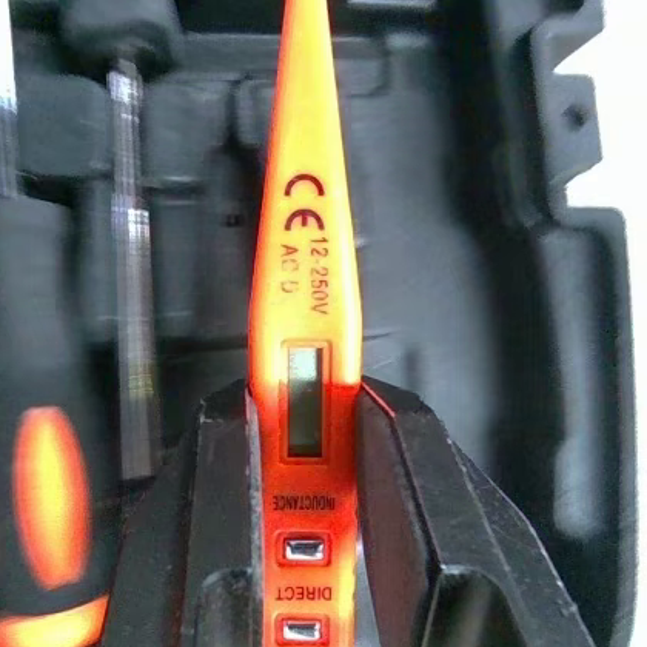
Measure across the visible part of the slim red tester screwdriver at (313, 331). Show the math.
Actual span ≈ 1.7 cm
Endpoints: (248, 331), (362, 331)
Span in the image = 362 - 248 = 114 px
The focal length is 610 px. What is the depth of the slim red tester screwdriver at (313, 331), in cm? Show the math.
Distance = focal length × actual span / span in the image = 610 × 1.7 / 114 = 9.1 cm
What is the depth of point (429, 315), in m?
0.144
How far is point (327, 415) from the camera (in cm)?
8.8
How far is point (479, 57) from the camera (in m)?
0.136
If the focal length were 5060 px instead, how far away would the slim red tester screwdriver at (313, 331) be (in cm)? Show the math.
Distance = focal length × actual span / span in the image = 5060 × 1.7 / 114 = 75.5 cm
